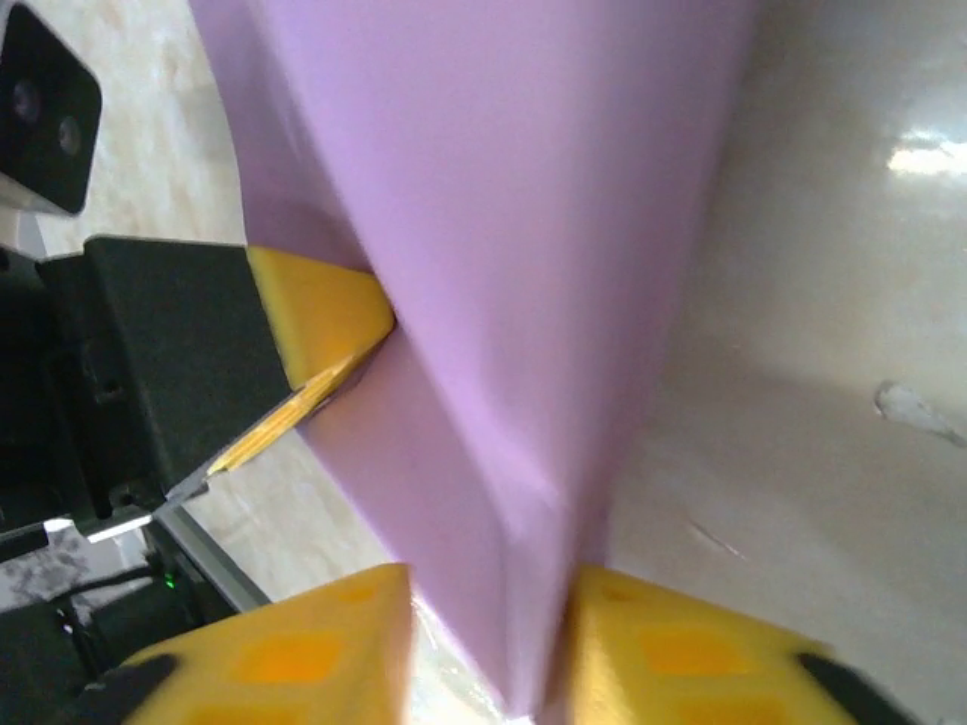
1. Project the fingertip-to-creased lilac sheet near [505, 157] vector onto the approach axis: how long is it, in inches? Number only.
2.3
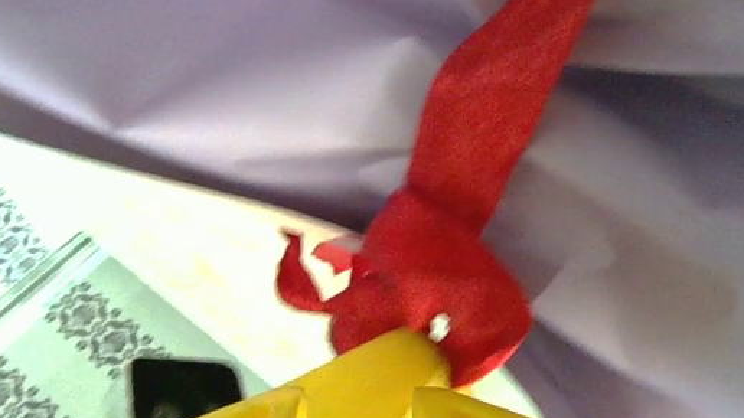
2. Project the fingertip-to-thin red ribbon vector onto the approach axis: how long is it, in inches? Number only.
1.0
